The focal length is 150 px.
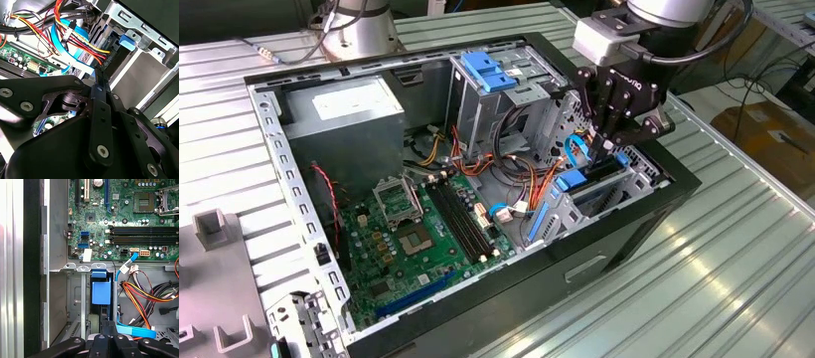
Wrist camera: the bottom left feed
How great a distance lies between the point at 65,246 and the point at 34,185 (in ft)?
0.499

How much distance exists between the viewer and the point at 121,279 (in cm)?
31.3

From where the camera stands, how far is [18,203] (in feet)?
1.152

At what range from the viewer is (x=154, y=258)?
0.965 feet

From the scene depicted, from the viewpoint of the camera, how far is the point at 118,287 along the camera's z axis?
313 millimetres

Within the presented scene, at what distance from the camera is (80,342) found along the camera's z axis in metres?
0.098

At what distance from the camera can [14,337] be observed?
356 millimetres

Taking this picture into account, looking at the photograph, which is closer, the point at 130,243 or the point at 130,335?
the point at 130,335

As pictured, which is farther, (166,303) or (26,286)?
(166,303)

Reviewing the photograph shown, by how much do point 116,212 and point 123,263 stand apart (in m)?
0.106

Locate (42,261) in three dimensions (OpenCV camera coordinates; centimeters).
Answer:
(-5.2, -0.8, 16.6)

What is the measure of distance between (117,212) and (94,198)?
5.8 cm

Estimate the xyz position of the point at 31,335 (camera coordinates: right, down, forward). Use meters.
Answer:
(-0.064, 0.074, 0.164)

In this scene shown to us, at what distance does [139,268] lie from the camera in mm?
308

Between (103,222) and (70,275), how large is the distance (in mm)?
133

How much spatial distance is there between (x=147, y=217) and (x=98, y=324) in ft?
0.769

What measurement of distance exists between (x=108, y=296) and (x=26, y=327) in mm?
98

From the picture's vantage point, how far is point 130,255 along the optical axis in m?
0.296

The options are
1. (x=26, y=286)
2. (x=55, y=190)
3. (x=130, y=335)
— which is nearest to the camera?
(x=26, y=286)

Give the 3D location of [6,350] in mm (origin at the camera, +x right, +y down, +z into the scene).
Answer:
(-197, 195, 358)

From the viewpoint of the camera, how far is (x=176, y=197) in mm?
286

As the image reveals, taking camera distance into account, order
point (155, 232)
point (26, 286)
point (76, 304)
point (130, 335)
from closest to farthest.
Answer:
1. point (26, 286)
2. point (130, 335)
3. point (155, 232)
4. point (76, 304)

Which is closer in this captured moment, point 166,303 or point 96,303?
point 96,303
